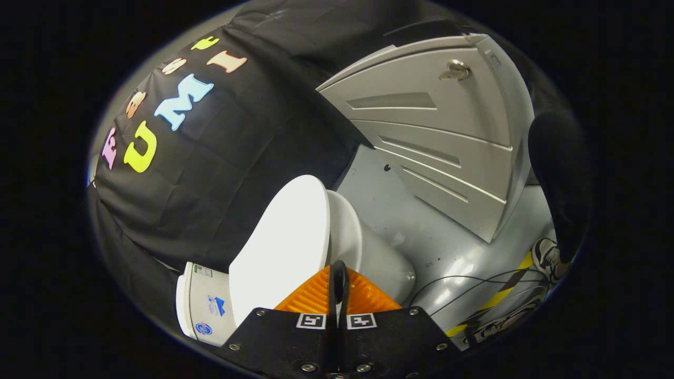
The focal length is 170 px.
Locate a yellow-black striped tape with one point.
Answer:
(500,295)

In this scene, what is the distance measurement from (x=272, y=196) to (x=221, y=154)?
409 mm

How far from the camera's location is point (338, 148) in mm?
1105

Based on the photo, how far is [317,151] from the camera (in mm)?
1029

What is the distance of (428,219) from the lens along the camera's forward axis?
21.69 inches

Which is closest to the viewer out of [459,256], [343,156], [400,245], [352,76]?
[352,76]

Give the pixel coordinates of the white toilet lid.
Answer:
[284, 247]

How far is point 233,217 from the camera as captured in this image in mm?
857

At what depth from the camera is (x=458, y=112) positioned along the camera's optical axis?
0.115 m

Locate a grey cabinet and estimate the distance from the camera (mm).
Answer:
[437, 142], 199 mm

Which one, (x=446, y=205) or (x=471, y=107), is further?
(x=446, y=205)

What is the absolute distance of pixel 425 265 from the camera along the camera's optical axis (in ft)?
1.523

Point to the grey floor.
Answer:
[453,247]

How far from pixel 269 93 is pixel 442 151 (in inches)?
39.81

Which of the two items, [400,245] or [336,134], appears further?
[336,134]

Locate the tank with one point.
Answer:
(202,305)

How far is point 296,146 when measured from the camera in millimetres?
955

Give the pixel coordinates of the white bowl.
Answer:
(379, 263)

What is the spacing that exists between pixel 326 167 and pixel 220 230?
0.808 m

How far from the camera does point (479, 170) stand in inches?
6.50

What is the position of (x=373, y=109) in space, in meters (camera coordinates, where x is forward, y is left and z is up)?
(0.242, -0.053, 0.161)

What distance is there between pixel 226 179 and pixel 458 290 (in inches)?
45.02

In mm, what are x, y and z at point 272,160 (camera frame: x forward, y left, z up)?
(904, 386, 236)
